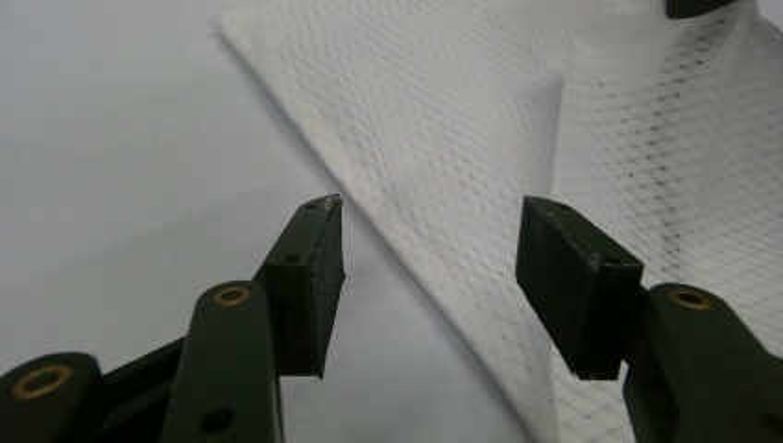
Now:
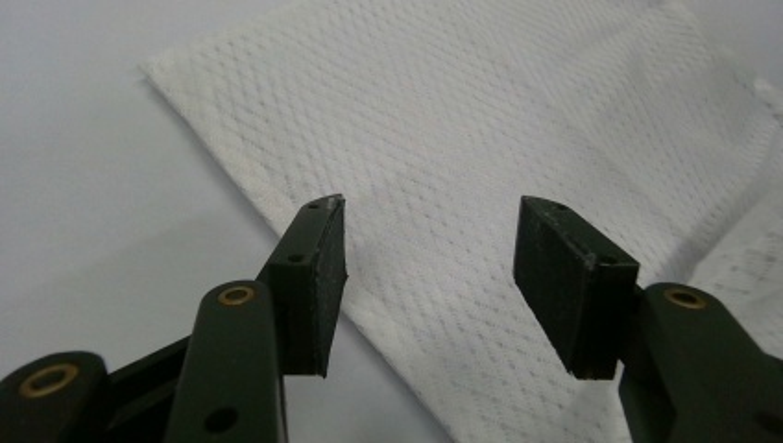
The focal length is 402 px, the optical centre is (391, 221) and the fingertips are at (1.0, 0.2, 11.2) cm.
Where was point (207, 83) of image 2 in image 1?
[272, 38]
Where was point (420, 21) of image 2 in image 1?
[455, 5]
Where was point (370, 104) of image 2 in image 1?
[408, 70]
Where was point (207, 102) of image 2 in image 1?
[272, 52]
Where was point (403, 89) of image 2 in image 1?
[438, 61]
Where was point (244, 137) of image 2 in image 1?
[303, 85]
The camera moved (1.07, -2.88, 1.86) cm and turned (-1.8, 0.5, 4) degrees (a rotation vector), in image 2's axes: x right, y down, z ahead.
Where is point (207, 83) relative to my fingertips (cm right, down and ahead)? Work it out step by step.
In image 1: (272, 38)
Lens distortion: small
With the camera's turn undone = (272, 38) rotated by (1.8, -0.5, -4) degrees = (253, 31)
Disparity in y = 31 - 83 = -52 px
Pixels from centre = 31 - 221 = -190 px
Depth = (focal length × move down - pixels from centre × move ahead) / disparity = (402 × (-2.88) - (-190) × 1.86) / (-52) = (-1157.76 - (-353.4)) / (-52) = -804.36 / (-52) = 15.5 cm
Right of the camera = (x - centre x) × depth / focal length = (207 - 391) × 15.5 / 402 = -7.1 cm
Down from the camera = (y - centre y) × depth / focal length = (83 - 221) × 15.5 / 402 = -5.3 cm
Offset = (right, down, depth) - fingertips = (-7.1, -5.3, 15.5) - (1.0, 0.2, 11.2) = (-8.1, -5.5, 4.3) cm
Between the fingers? no
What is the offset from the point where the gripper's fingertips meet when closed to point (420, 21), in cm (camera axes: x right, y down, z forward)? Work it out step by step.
In image 1: (455, 5)
Lens distortion: small
With the camera's turn undone = (455, 5) rotated by (1.8, -0.5, -4) degrees = (437, -15)
Disparity in y = -15 - 21 = -36 px
Pixels from centre = -15 - 221 = -236 px
Depth = (focal length × move down - pixels from centre × move ahead) / disparity = (402 × (-2.88) - (-236) × 1.86) / (-36) = (-1157.76 - (-438.96)) / (-36) = -718.8 / (-36) = 20.0 cm
Right of the camera ≈ 1.4 cm
Down from the camera ≈ -10.1 cm
Offset = (right, down, depth) - fingertips = (1.4, -10.1, 20.0) - (1.0, 0.2, 11.2) = (0.4, -10.3, 8.8) cm
Between the fingers? no
